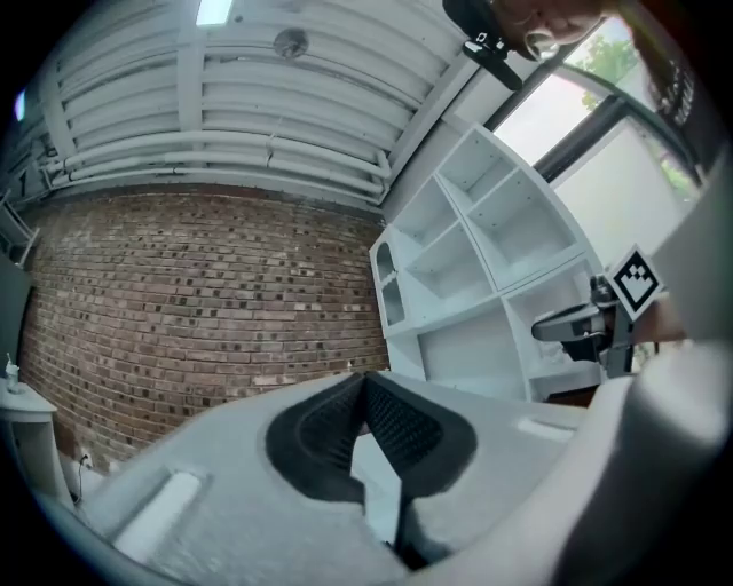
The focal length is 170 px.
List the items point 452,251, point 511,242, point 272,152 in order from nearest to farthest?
1. point 511,242
2. point 452,251
3. point 272,152

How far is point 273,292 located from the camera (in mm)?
946

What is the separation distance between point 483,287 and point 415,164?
125.8 cm

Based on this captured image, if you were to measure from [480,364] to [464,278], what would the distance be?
0.458 m

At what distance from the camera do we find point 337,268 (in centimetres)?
121.8

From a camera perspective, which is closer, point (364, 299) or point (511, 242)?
point (511, 242)

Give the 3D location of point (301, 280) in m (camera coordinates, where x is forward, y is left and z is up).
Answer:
(1.058, 0.410, 0.061)

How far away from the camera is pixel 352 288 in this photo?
1.207 metres

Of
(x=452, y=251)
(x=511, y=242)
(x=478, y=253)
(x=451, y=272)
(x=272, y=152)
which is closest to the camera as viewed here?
(x=478, y=253)

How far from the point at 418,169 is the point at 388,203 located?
47.1 cm

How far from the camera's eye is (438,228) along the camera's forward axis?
0.992 m

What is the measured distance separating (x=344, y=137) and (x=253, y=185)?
0.903m

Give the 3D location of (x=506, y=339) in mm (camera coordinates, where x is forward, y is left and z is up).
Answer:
(660, -652, -228)

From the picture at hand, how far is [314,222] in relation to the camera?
51.12 inches

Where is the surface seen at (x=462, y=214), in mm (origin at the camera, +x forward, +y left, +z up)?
(581, -365, 291)

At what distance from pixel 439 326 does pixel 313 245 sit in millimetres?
998

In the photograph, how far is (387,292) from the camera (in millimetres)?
1011

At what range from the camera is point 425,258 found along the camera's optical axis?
0.816 m

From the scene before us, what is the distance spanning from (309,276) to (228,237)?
614 millimetres

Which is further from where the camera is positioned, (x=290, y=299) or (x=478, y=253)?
(x=290, y=299)

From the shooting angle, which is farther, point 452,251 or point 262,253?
point 262,253

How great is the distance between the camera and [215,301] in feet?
2.527

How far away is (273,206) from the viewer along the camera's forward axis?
1182mm
